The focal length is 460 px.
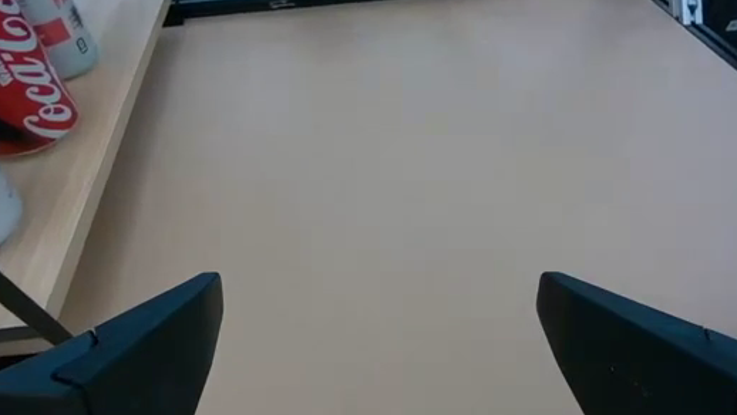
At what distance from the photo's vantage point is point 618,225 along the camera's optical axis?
311mm

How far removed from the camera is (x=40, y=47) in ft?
0.867

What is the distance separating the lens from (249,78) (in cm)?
43.0

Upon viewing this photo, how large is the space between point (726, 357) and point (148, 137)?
393mm

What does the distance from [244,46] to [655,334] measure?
0.471 metres

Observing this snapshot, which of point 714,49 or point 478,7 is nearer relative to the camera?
point 714,49

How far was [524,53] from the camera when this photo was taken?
1.503 ft

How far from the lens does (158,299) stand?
0.086m

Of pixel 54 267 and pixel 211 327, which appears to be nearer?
pixel 211 327

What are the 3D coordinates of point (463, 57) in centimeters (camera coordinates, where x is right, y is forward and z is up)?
(9.0, 45.3, 14.5)

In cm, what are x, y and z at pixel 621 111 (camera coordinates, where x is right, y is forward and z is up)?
(20.8, 39.5, 8.0)

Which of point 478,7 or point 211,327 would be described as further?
point 478,7

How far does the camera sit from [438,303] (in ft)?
0.883

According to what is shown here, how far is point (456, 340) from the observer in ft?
0.833

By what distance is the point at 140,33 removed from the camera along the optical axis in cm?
39.5

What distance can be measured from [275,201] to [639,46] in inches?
15.35

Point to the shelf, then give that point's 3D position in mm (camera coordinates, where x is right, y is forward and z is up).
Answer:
(64, 198), at (-180, 260, 6)

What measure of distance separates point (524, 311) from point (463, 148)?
144 mm
